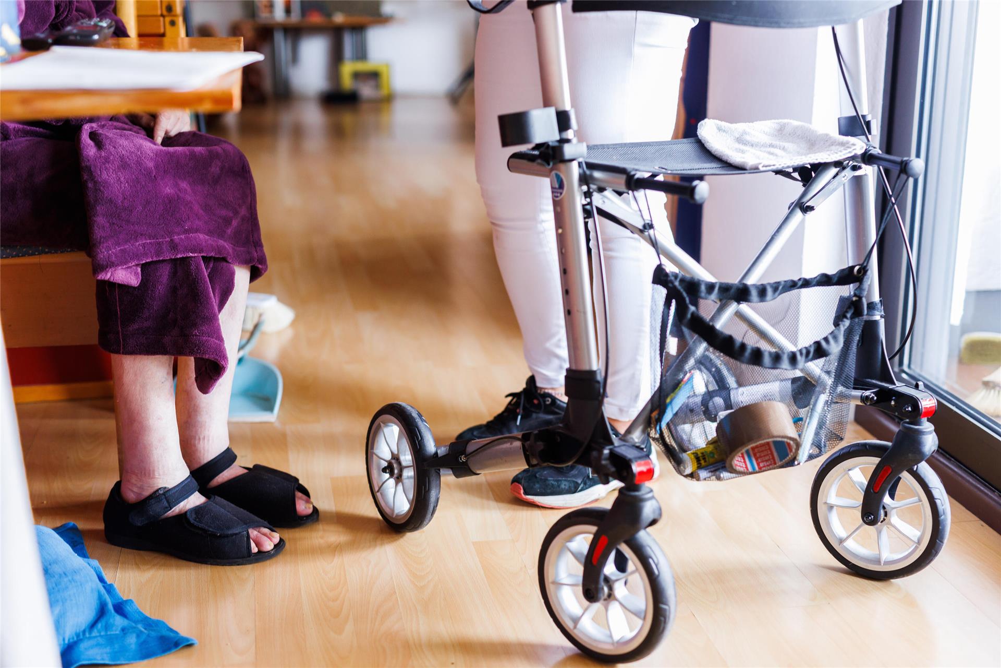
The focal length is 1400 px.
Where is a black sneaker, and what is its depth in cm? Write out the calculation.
Pixel: (566, 485)
Edge pixels: (511, 491), (659, 470)
Apparent size = sqrt((659 - 511)^2 + (491 - 470)^2) = 149 px
True size: about 25.4 cm
Depth = focal length * true size / apparent size = 1400 * 25.4 / 149 = 238.7 cm
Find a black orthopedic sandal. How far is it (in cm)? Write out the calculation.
Pixel: (186, 528)
Edge pixels: (104, 512), (284, 546)
Apparent size = sqrt((284 - 104)^2 + (546 - 512)^2) = 183 px
True size: about 28.7 cm
Depth = focal length * true size / apparent size = 1400 * 28.7 / 183 = 219.6 cm
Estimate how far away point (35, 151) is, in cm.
208.1
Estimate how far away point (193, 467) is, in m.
2.323
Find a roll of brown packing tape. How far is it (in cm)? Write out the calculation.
Pixel: (758, 437)
Edge pixels: (721, 445), (795, 428)
Apparent size = sqrt((795 - 721)^2 + (445 - 428)^2) = 76 px
True size: about 10.3 cm
Depth = focal length * true size / apparent size = 1400 * 10.3 / 76 = 189.7 cm
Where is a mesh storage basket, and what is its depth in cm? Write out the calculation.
Pixel: (752, 364)
Edge pixels: (648, 406), (862, 315)
Apparent size = sqrt((862 - 648)^2 + (406 - 315)^2) = 233 px
True size: about 31.7 cm
Depth = focal length * true size / apparent size = 1400 * 31.7 / 233 = 190.5 cm
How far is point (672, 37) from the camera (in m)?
2.208
